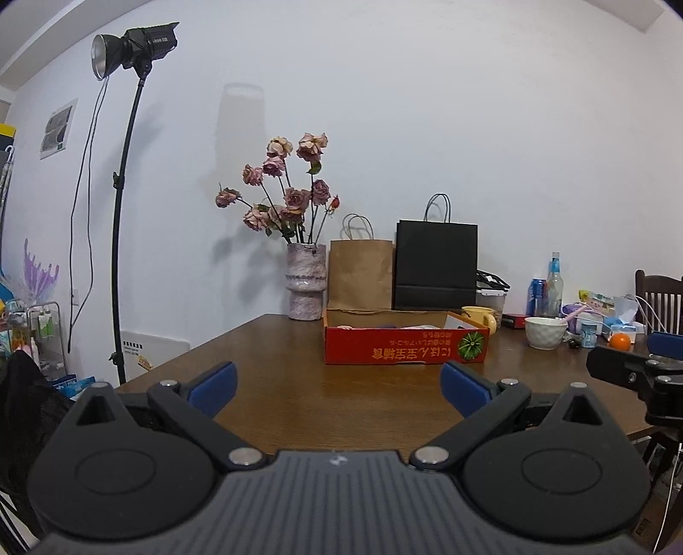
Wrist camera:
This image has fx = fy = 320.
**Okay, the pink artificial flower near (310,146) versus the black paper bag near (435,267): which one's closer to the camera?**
the pink artificial flower

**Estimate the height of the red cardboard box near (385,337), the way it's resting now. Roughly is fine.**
3 inches

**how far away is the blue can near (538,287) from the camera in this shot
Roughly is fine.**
37 inches

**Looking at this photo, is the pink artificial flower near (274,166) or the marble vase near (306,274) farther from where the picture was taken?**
the marble vase

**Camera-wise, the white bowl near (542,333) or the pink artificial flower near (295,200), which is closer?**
the white bowl

